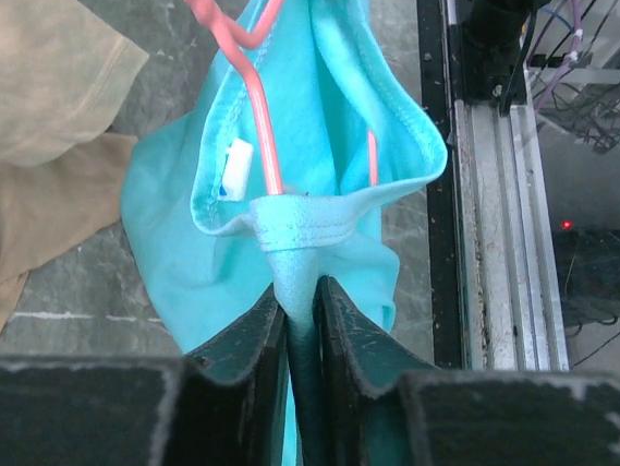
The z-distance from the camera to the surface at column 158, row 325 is 41 cm.
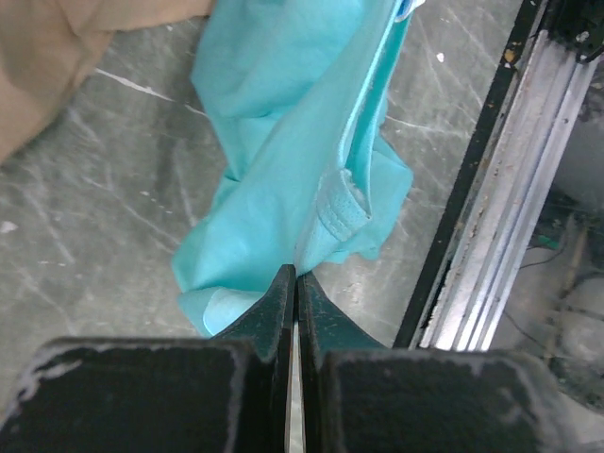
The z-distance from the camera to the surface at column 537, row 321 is 129 cm.
